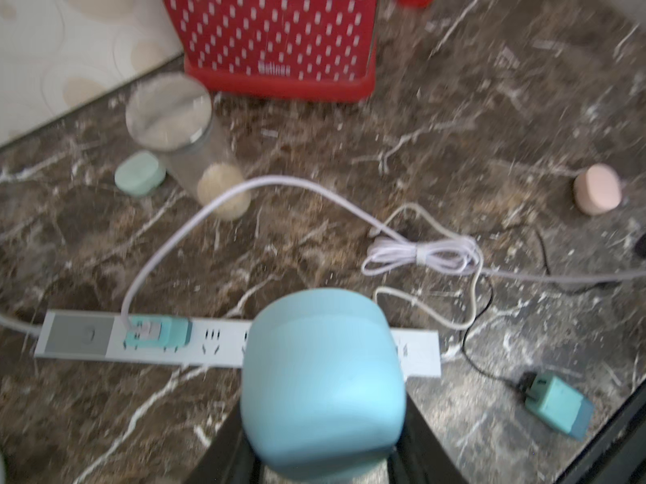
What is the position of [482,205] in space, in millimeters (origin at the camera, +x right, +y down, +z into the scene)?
(217, -47, 369)

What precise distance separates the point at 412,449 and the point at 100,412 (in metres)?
0.375

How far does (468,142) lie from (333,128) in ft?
0.653

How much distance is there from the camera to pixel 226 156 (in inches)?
10.86

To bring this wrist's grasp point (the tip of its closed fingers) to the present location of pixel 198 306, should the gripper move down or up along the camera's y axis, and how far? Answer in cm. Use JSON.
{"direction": "down", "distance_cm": 2.3}

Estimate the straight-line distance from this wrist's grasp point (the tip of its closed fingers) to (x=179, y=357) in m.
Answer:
0.249

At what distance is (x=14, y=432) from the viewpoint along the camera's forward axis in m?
0.291

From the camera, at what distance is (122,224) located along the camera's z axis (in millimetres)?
356

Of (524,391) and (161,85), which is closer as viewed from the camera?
(161,85)

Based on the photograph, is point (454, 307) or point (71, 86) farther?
point (71, 86)

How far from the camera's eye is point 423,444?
2.56 inches

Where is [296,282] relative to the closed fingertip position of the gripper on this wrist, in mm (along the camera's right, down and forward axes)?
(-33, -3, 242)

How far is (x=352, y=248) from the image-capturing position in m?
0.350

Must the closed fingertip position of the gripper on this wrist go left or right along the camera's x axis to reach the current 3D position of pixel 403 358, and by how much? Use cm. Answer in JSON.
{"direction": "right", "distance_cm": 8.4}

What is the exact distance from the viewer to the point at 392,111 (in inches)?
16.15

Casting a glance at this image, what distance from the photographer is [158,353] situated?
284mm

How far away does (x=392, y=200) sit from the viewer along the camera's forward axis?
37.0 centimetres

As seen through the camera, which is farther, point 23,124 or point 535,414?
point 23,124

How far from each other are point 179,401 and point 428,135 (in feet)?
1.492

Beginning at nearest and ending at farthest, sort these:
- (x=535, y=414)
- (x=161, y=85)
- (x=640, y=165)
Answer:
(x=161, y=85)
(x=535, y=414)
(x=640, y=165)

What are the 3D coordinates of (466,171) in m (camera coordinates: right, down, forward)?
(0.204, -0.094, 0.383)

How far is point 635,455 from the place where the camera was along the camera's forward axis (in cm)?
29.0

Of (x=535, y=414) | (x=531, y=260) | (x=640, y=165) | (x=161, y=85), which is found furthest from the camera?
(x=640, y=165)

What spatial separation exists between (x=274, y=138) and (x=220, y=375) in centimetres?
30.1

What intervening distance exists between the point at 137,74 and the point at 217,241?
0.327 meters

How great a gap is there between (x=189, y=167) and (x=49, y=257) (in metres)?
0.263

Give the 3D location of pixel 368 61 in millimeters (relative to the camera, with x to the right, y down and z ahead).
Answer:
(61, -225, 362)
